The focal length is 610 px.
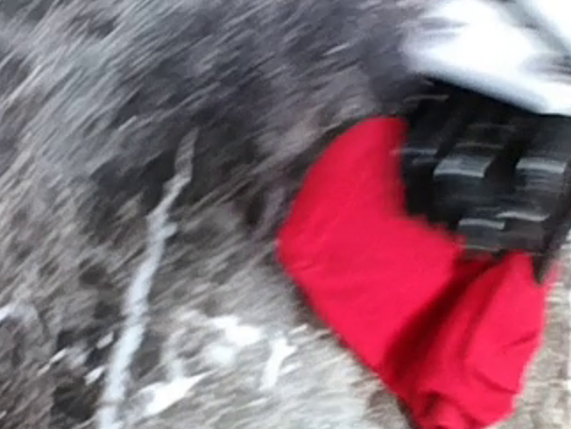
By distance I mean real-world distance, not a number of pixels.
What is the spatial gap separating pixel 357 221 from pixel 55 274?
9.5cm

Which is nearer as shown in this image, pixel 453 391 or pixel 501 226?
pixel 501 226

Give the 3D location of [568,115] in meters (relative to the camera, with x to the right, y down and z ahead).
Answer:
(0.053, -0.018, 0.105)

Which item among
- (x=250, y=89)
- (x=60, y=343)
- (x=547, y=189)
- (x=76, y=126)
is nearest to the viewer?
(x=547, y=189)

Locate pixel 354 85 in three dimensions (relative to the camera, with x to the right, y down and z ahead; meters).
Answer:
(0.027, -0.049, 0.229)

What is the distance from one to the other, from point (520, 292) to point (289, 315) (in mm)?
77

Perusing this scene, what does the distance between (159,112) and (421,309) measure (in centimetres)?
11.0

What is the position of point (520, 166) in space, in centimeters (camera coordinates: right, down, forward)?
(4.2, -0.8, 10.4)

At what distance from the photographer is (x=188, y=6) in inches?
8.60

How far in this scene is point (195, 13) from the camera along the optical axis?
0.218m

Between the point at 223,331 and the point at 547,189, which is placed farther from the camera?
the point at 223,331

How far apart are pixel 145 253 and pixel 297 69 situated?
0.090m

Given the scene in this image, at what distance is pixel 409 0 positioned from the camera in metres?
0.253

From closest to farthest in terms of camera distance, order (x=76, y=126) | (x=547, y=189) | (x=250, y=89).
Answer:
(x=547, y=189), (x=76, y=126), (x=250, y=89)

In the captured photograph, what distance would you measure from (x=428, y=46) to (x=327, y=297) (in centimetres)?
9.3

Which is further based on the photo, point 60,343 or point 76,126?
point 76,126

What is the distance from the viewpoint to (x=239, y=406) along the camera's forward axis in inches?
7.09

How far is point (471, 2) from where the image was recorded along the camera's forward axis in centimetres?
12.6

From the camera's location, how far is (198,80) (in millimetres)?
210

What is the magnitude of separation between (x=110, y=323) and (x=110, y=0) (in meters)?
0.118

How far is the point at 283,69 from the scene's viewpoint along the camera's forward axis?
222 millimetres

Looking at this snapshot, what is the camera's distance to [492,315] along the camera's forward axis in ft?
0.608

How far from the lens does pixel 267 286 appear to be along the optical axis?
0.638 ft
